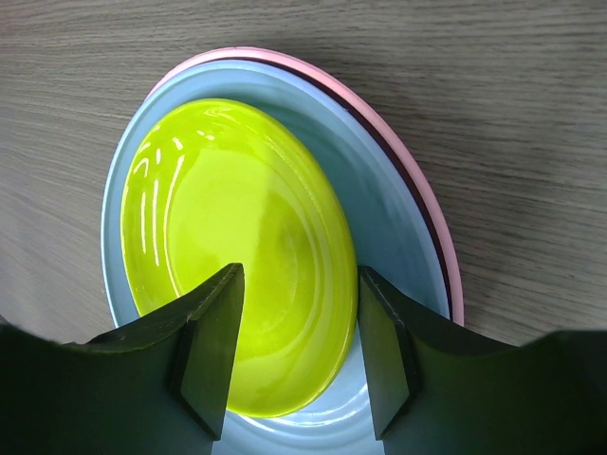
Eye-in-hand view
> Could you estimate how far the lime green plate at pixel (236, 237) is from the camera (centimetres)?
approx. 17.4 cm
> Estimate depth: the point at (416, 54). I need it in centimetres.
approx. 12.9 cm
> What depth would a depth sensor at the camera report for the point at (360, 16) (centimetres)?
approx. 13.6 cm
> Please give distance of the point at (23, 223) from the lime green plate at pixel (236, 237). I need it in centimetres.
approx. 35.7 cm
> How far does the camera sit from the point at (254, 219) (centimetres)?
approx. 16.4 cm
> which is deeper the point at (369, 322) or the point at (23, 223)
the point at (23, 223)
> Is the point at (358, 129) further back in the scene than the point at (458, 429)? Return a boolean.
true
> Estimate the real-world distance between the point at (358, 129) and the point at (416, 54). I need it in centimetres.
approx. 3.9 cm
